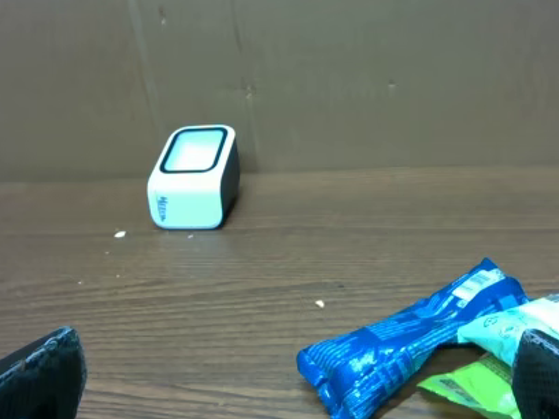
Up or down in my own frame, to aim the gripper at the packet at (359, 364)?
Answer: Down.
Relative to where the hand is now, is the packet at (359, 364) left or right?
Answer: Right.
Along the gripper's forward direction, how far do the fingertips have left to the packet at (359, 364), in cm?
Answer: 13.8 centimetres.
